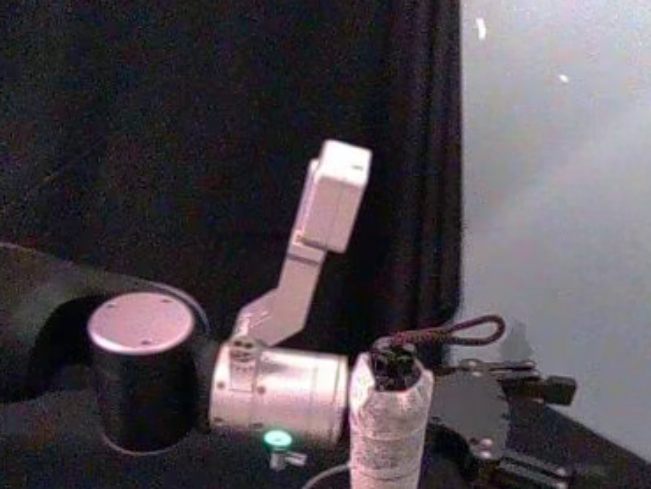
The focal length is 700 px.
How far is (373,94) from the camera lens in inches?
38.64

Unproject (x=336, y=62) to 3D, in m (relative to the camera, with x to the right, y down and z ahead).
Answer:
(0.016, -0.243, 0.954)

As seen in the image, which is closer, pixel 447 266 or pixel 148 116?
pixel 148 116

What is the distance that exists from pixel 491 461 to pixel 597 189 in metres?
0.452

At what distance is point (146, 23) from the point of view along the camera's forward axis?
85.0cm

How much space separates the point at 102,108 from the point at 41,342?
496 millimetres

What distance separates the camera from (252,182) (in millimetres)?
920

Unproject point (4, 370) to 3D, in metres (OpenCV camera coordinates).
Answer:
(-0.182, 0.071, 0.391)

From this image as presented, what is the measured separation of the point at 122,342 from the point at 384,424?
28.9 centimetres

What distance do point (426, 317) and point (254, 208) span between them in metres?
0.291

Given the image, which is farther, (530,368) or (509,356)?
(509,356)

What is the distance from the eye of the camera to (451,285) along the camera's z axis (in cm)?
98.9

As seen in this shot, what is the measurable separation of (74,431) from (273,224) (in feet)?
1.268

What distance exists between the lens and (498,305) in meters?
0.902

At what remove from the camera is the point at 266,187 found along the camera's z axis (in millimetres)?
929

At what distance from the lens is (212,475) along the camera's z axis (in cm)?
58.2

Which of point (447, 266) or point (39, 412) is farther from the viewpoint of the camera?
point (447, 266)

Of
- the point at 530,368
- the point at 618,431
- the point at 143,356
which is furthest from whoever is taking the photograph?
the point at 618,431

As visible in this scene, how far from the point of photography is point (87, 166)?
0.836 meters

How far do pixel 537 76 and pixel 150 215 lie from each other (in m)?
0.496

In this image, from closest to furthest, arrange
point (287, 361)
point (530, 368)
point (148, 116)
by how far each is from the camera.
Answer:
point (287, 361) → point (530, 368) → point (148, 116)

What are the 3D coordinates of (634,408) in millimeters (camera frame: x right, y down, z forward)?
(307, 163, 669)

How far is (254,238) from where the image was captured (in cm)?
92.8
